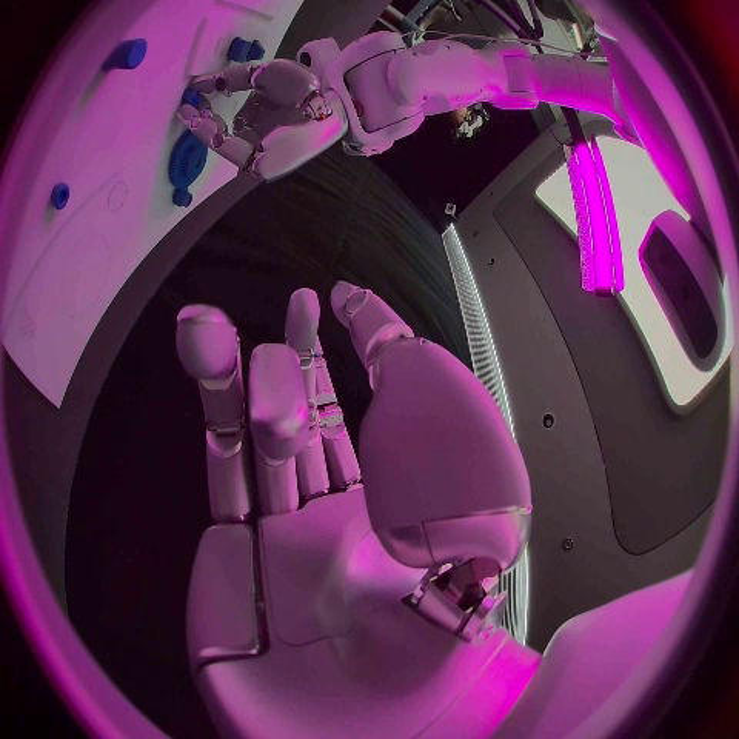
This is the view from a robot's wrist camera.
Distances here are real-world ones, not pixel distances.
Prompt: how far between pixel 470,174 and pixel 530,268
Response: 155 cm.

Prompt: Any idea how far pixel 450,150 is from pixel 382,196?
Response: 130 cm.

Prompt: Work out whether pixel 431,267 or pixel 325,264 is the more distant one.
Response: Pixel 431,267.

